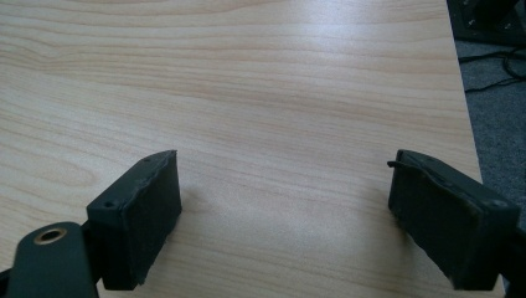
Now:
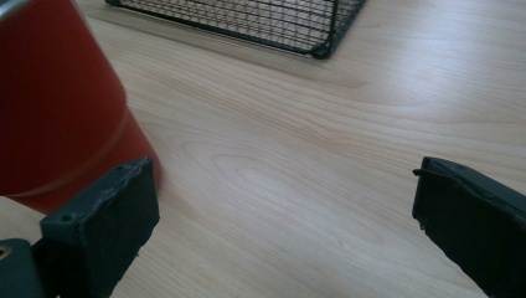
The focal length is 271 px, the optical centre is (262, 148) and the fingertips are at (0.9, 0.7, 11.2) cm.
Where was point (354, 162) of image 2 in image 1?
[83, 82]
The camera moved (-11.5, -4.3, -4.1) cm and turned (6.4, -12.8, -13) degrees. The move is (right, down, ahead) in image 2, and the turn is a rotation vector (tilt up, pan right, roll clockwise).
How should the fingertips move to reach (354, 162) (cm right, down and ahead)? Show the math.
Match in image 1: (83, 82)
Lens distortion: small
Without the rotation = (83, 82) rotated by (-6.4, 12.8, 13) degrees = (176, 91)
Parallax in x = 176 − 354 = -178 px
Pixels from centre = 176 − 262 = -86 px
Depth = (focal length × move right − pixels from centre × move ahead) / parallax = (271 × (-11.5) − (-86) × (-4.1)) / (-178) = (-3116.5 − 352.6) / (-178) = -3469.1 / (-178) = 19.5 cm
Right of the camera = (x − centre x) × depth / focal length = (354 − 262) × 19.5 / 271 = 6.6 cm
Down from the camera = (y − centre y) × depth / focal length = (162 − 148) × 19.5 / 271 = 1.0 cm
Offset = (right, down, depth) − fingertips = (6.6, 1.0, 19.5) − (0.9, 0.7, 11.2) = (5.7, 0.3, 8.3) cm
Would the fingertips close on that exact spot? no
